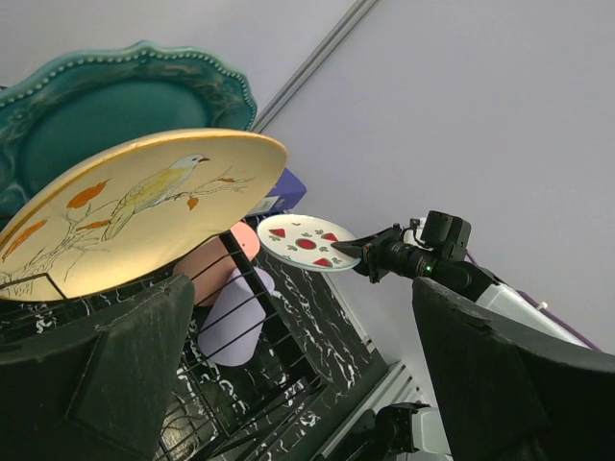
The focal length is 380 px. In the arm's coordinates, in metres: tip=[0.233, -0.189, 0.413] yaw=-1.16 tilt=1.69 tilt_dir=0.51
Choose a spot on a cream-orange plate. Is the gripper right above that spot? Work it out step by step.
Cream-orange plate: pixel (129, 210)
Spot straight below the gripper: below the picture
Gap right in the picture ≈ -0.064 m
Gap up in the picture ≈ 0.102 m
Picture right, in the arm's axes = (cos(yaw), sin(yaw)) = (cos(-1.16), sin(-1.16)) = (0.399, -0.917)
Picture up, in the arm's axes = (-sin(yaw), cos(yaw)) = (0.917, 0.399)
Move = gap right × picture right + gap up × picture up = -0.064 × (0.399, -0.917) + 0.102 × (0.917, 0.399) = (0.068, 0.099) m
Goal = tip + move = (0.233, -0.189) + (0.068, 0.099) = (0.301, -0.090) m
Distance to move = √(0.068² + 0.099²) = 0.120 m
Lined up (within 0.02 m)? 0.120 ≥ 0.02, so no
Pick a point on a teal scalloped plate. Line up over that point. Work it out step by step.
Teal scalloped plate: pixel (90, 101)
Spot straight below the gripper: below the picture
Gap right in the picture ≈ -0.114 m
Gap up in the picture ≈ 0.113 m
Picture right, in the arm's axes = (cos(yaw), sin(yaw)) = (cos(-1.16), sin(-1.16)) = (0.399, -0.917)
Picture up, in the arm's axes = (-sin(yaw), cos(yaw)) = (0.917, 0.399)
Move = gap right × picture right + gap up × picture up = -0.114 × (0.399, -0.917) + 0.113 × (0.917, 0.399) = (0.058, 0.150) m
Goal = tip + move = (0.233, -0.189) + (0.058, 0.150) = (0.291, -0.039) m
Distance to move = √(0.058² + 0.150²) = 0.161 m
Lined up to begin with (within 0.02 m)? 0.161 ≥ 0.02, so no
